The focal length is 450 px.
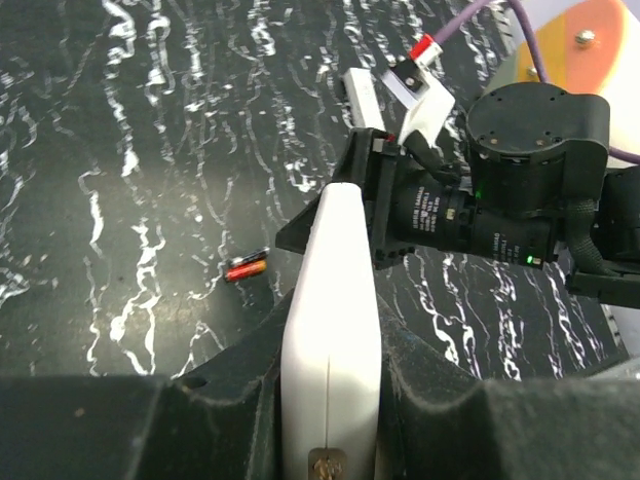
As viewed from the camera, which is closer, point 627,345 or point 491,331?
point 491,331

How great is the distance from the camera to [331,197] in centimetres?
15.8

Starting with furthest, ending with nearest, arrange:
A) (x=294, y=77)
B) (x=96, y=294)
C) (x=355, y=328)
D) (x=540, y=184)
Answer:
(x=294, y=77)
(x=96, y=294)
(x=540, y=184)
(x=355, y=328)

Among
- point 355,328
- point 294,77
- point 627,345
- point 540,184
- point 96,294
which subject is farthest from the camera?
point 627,345

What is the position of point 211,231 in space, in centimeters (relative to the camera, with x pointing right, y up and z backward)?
(-11.1, 0.8, -46.2)

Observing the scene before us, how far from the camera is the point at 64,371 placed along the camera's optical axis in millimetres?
367

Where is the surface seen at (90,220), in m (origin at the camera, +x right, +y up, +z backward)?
(-0.208, 0.018, -0.413)

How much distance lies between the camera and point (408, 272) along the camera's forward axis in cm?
56.5

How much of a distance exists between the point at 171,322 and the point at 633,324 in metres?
0.793

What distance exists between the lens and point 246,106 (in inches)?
20.93

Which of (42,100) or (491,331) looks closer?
(42,100)

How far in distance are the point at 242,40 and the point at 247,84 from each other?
65mm

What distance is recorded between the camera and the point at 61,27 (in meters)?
0.458

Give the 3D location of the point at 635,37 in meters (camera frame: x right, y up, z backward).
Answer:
(0.383, 0.246, -0.518)

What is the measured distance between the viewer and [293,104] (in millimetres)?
567

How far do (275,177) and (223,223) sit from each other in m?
0.089

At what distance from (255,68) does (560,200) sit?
425 millimetres

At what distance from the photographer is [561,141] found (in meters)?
0.212

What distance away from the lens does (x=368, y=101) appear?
596 millimetres

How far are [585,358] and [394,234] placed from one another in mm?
548

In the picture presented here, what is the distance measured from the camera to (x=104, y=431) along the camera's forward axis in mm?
37

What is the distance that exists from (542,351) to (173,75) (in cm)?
61.9
